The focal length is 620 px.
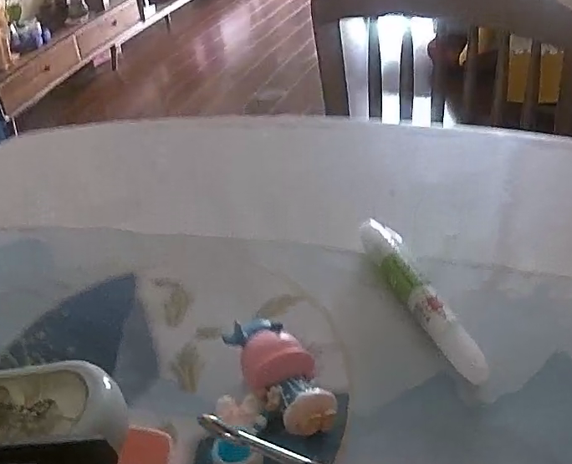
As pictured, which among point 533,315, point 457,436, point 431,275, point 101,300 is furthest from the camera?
point 101,300

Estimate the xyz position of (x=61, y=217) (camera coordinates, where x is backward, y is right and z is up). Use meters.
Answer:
(-0.512, -0.192, 0.018)

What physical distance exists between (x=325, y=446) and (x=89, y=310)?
197 mm

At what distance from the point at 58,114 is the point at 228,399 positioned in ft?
9.22

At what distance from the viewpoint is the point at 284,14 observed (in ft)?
11.54

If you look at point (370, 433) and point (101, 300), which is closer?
point (370, 433)

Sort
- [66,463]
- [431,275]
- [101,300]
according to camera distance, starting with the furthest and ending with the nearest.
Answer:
[101,300] > [431,275] > [66,463]

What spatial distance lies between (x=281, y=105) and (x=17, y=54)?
48.59 inches

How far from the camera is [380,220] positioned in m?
0.42

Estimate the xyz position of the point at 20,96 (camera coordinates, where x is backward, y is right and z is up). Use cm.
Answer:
(-251.8, -115.5, 62.7)

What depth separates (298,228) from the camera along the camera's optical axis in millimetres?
431

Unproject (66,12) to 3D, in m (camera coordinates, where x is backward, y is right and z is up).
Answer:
(-2.896, -1.115, 1.141)

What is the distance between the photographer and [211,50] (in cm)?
320.3

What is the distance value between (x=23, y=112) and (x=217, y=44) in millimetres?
1072

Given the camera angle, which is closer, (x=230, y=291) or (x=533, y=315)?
(x=533, y=315)

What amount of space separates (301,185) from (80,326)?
0.19 metres

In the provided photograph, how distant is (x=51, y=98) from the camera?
292.8 centimetres

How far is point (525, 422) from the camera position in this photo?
10.77 inches

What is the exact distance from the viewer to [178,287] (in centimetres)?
40.3

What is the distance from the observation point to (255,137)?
55.5cm

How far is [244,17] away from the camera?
142.38 inches

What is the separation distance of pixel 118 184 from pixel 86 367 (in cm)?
36.3

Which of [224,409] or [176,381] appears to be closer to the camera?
[224,409]
